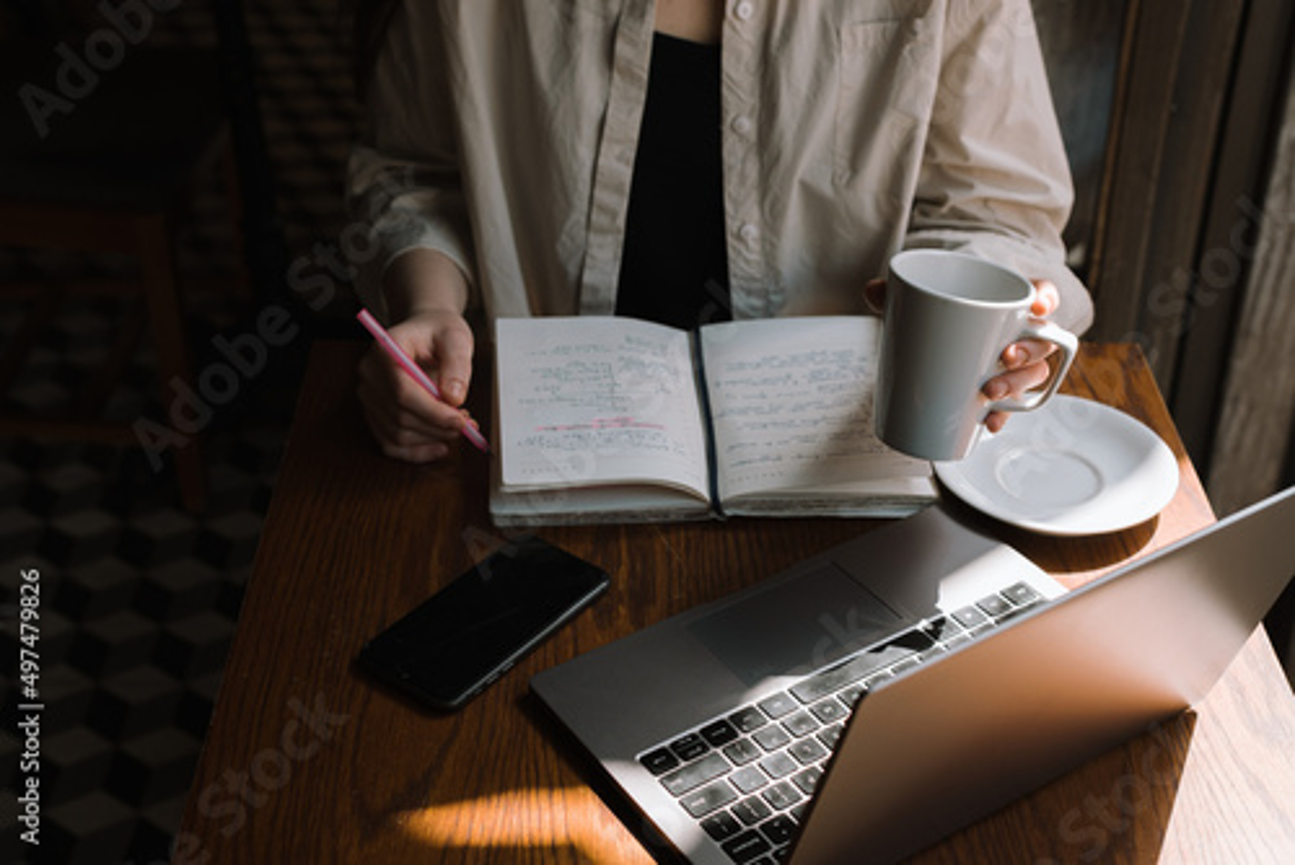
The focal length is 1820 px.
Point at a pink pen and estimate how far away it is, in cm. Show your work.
Position in the image: (415, 374)
Endpoints: (361, 312), (488, 451)
Span in the image = sqrt((488 - 361)^2 + (451 - 312)^2) = 188 px
Real span: about 11.1 cm
Depth = focal length * real span / span in the image = 1820 * 11.1 / 188 = 107.5 cm
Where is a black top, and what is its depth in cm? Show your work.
Position in the image: (677, 195)
Endpoints: (672, 322), (685, 40)
Span in the image = sqrt((685 - 672)^2 + (322 - 40)^2) = 282 px
Real span: about 20.6 cm
Depth = focal length * real span / span in the image = 1820 * 20.6 / 282 = 133.0 cm
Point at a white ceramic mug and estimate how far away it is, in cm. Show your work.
Position in the image: (954, 350)
Endpoints: (918, 457), (982, 260)
Span in the image = sqrt((982 - 918)^2 + (457 - 260)^2) = 207 px
Real span: about 11.2 cm
Depth = focal length * real span / span in the image = 1820 * 11.2 / 207 = 98.5 cm
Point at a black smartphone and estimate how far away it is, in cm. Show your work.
Position in the image: (483, 622)
Endpoints: (384, 679), (589, 563)
Span in the image = sqrt((589 - 384)^2 + (679 - 563)^2) = 236 px
Real span: about 12.5 cm
Depth = focal length * real span / span in the image = 1820 * 12.5 / 236 = 96.4 cm
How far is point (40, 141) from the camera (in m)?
1.735
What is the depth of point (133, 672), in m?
1.729
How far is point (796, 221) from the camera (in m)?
1.311
